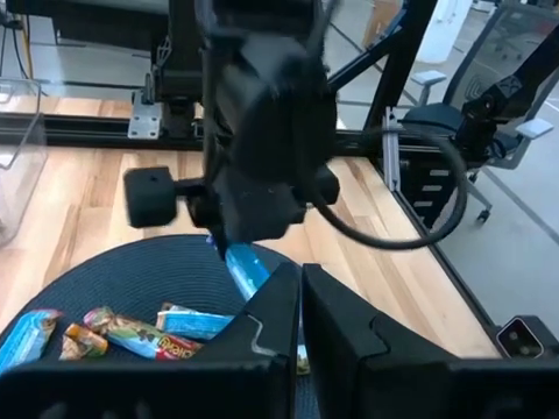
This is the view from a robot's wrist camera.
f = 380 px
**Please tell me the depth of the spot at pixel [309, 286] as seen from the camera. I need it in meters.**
0.09m

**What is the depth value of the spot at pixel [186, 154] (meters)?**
0.64m

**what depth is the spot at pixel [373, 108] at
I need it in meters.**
0.69m

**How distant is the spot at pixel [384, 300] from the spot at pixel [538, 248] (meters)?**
2.01m

